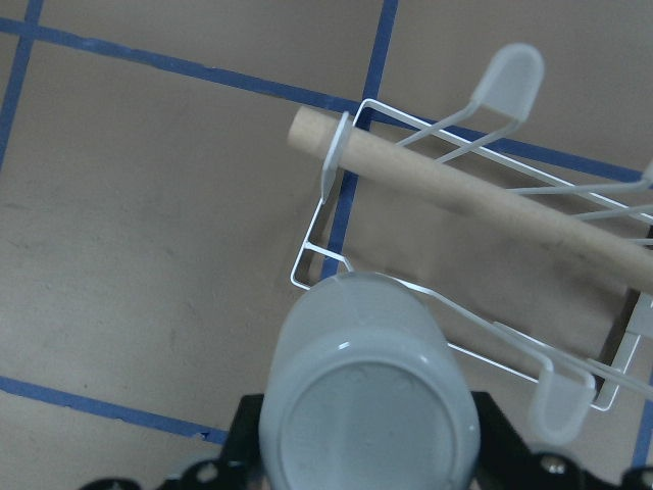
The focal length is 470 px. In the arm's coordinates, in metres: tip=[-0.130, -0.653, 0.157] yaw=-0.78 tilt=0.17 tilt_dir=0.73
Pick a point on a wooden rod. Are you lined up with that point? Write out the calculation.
Wooden rod: pixel (480, 189)
Going straight down, the gripper lands at: (363, 415)
Offset right in the picture: about 0.039 m
Offset up in the picture: about 0.073 m
Picture right, in the arm's axes = (cos(yaw), sin(yaw)) = (cos(-0.78), sin(-0.78)) = (0.711, -0.703)
Picture up, in the arm's axes = (-sin(yaw), cos(yaw)) = (0.703, 0.711)
Move = offset right * picture right + offset up * picture up = 0.039 * (0.711, -0.703) + 0.073 * (0.703, 0.711) = (0.079, 0.024) m
Target = tip + move = (-0.130, -0.653) + (0.079, 0.024) = (-0.051, -0.629) m
Distance to move = sqrt(0.079^2 + 0.024^2) = 0.083 m
Lined up (within 0.02 m)? 0.083 >= 0.02, so no
